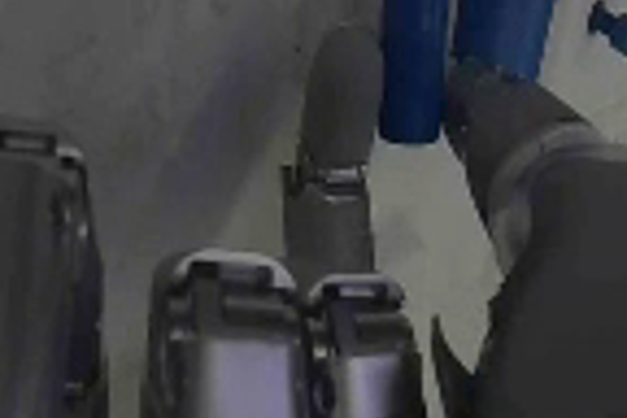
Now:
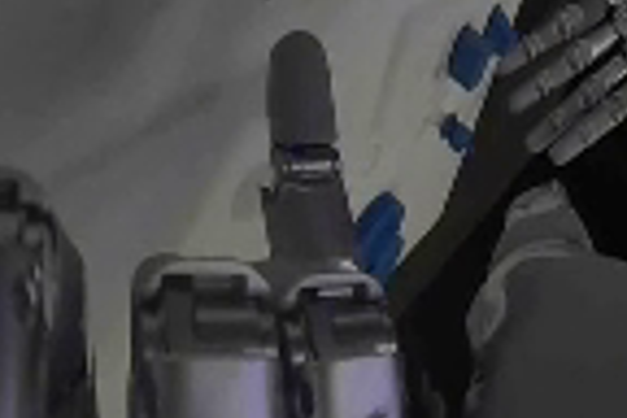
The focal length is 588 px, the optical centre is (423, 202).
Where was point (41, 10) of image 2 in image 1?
[127, 203]
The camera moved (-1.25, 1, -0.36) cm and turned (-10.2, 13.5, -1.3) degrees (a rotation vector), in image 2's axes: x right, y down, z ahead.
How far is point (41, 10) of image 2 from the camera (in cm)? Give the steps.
Match in image 1: (127, 203)
Lens distortion: too large to triangulate
Estimated depth: about 10.3 cm
